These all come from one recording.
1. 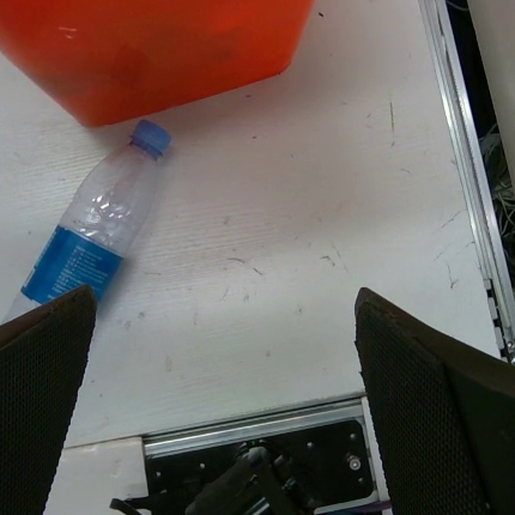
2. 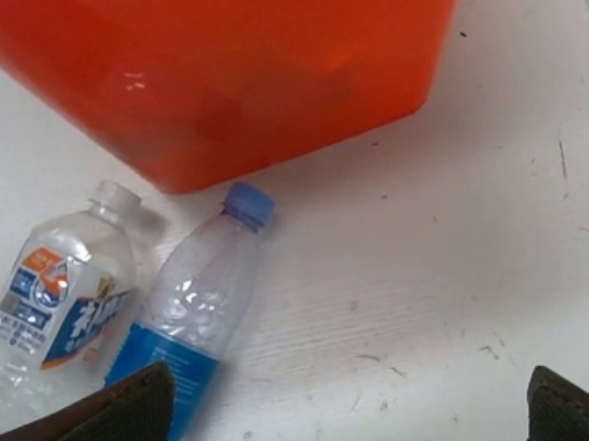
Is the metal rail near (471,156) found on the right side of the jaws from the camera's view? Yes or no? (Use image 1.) yes
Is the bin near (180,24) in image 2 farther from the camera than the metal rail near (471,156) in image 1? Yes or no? no
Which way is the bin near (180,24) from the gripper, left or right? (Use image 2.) left
